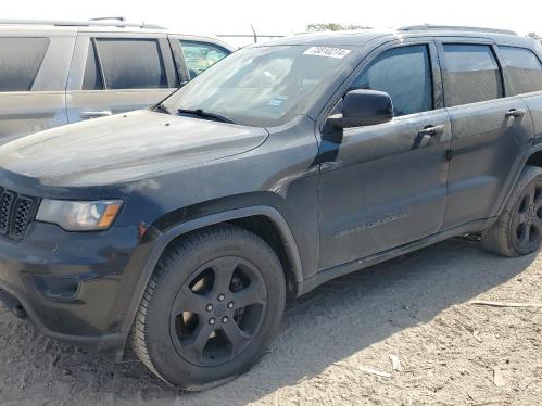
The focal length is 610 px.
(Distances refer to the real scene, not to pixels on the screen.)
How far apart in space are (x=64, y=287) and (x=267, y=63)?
2.05m

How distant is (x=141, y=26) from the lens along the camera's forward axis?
6213 millimetres

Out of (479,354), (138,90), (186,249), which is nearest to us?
(186,249)

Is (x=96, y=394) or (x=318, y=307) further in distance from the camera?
(x=318, y=307)

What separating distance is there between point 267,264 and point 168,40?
140 inches

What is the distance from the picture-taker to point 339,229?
347 centimetres

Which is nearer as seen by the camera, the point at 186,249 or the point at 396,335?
the point at 186,249

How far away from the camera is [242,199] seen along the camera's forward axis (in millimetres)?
3006

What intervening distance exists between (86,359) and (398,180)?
6.96 feet

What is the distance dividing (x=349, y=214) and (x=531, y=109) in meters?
2.09

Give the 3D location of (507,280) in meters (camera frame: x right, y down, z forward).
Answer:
(1.77, 0.58, 4.51)

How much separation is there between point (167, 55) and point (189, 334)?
11.9 ft

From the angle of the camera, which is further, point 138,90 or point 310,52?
point 138,90

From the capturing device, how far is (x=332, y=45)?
3.86m

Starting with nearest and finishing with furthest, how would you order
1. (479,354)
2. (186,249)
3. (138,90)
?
1. (186,249)
2. (479,354)
3. (138,90)

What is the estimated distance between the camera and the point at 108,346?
2763 millimetres

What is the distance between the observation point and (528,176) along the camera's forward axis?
4749 mm

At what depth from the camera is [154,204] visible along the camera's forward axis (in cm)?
273

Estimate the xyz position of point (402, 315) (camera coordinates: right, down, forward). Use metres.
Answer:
(0.86, 0.73, 3.93)

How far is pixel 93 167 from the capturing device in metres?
2.84

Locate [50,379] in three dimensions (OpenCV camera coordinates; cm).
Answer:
(-118, 94, 320)

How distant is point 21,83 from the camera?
508 centimetres

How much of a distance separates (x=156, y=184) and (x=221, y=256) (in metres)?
0.49
